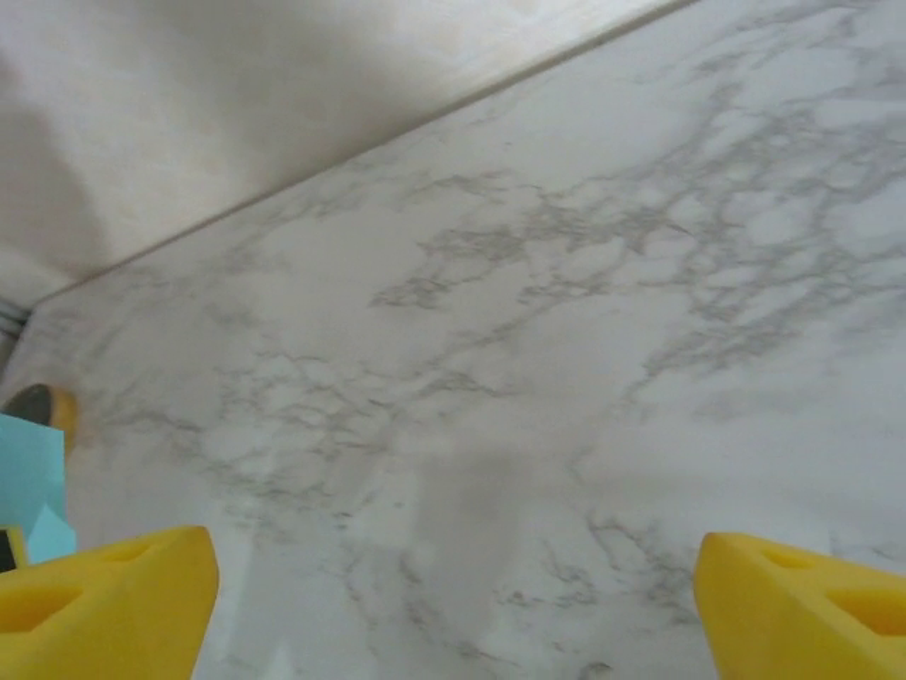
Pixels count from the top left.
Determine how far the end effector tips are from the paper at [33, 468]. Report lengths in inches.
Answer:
About 12.6 inches.
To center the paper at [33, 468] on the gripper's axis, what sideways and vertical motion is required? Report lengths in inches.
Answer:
Left: 9.3 inches, down: 4.7 inches.
